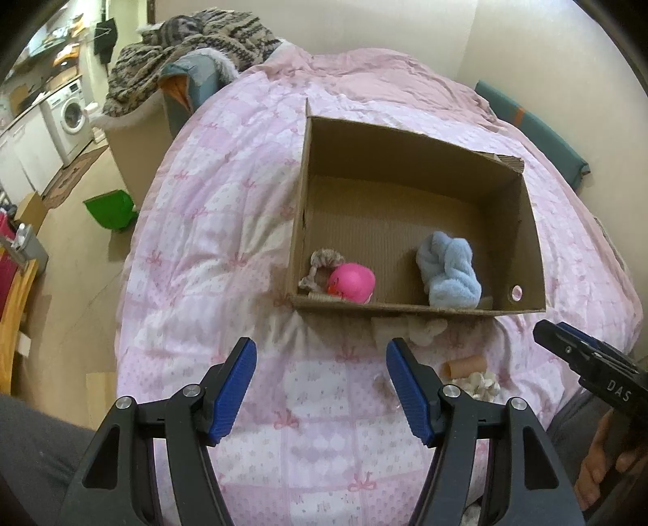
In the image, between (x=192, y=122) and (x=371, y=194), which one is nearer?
(x=371, y=194)

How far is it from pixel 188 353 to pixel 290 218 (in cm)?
21.2

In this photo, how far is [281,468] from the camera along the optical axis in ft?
0.547

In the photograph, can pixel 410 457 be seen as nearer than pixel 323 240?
Yes

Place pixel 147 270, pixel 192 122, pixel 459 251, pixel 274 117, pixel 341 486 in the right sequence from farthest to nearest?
pixel 274 117
pixel 192 122
pixel 147 270
pixel 459 251
pixel 341 486

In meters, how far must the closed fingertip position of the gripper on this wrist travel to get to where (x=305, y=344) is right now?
0.117

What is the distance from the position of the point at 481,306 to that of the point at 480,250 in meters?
0.091

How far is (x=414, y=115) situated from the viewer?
27.15 inches

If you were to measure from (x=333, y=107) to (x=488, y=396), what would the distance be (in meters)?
0.779

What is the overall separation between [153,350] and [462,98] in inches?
61.63

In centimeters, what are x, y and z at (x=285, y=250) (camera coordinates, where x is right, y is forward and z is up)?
(-4.2, 29.3, 2.9)

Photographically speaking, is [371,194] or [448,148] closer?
[448,148]

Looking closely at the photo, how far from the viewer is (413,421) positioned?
72 millimetres

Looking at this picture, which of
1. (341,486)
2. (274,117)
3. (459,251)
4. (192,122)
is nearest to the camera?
(341,486)

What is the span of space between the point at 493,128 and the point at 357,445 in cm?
129.9

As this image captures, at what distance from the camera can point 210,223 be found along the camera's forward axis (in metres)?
0.302

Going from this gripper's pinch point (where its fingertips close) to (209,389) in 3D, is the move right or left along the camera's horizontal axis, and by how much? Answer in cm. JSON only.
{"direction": "left", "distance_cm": 4.0}

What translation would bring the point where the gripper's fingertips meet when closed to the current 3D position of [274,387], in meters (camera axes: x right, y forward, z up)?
(-0.043, 0.084, -0.071)

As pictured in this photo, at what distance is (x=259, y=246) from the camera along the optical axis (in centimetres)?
30.3

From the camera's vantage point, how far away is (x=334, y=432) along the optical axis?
19.5 cm

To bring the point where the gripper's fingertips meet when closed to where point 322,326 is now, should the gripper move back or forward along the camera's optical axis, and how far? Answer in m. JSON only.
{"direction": "forward", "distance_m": 0.124}

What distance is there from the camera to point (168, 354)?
0.210 m

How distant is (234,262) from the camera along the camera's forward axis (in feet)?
0.959

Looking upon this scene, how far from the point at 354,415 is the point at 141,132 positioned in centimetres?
83.8

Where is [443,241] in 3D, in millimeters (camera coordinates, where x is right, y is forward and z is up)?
(137, 255, 37)

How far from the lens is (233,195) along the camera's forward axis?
1.088ft

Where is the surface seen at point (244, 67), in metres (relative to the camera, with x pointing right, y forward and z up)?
(-0.230, 0.531, 0.625)
